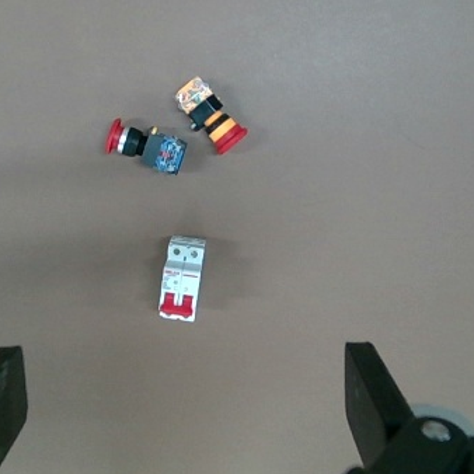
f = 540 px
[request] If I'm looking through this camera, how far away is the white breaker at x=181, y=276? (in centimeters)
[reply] approximately 51.8cm
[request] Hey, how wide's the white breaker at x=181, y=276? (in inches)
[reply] approximately 1.4in
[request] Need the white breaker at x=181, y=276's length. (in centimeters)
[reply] approximately 7.8cm
